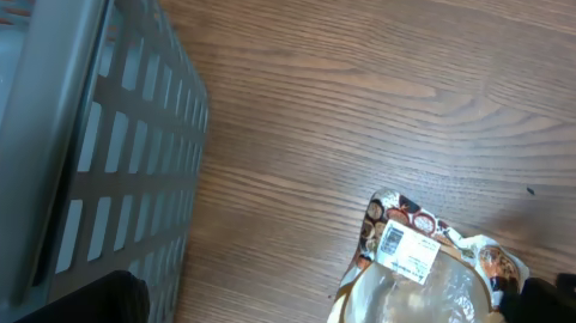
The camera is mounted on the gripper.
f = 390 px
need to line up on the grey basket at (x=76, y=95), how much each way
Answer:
Left 70 mm and up 40 mm.
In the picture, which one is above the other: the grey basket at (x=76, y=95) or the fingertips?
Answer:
The grey basket at (x=76, y=95).
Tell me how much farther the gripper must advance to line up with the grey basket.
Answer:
35 mm.
